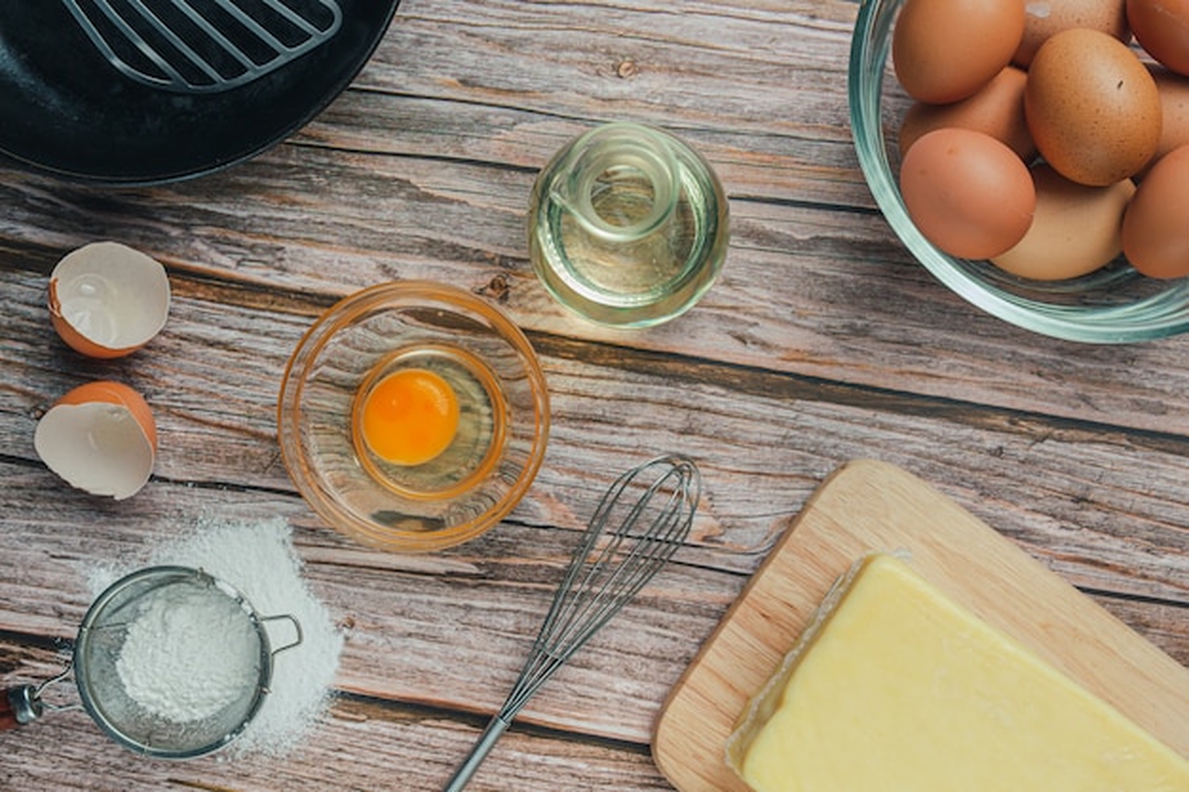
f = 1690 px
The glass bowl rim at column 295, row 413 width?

0.104 meters

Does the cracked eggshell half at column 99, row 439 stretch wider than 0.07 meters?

no

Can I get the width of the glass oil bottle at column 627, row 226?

0.076 meters

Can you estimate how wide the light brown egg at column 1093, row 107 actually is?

0.045 meters

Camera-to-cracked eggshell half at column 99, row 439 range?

0.648 meters

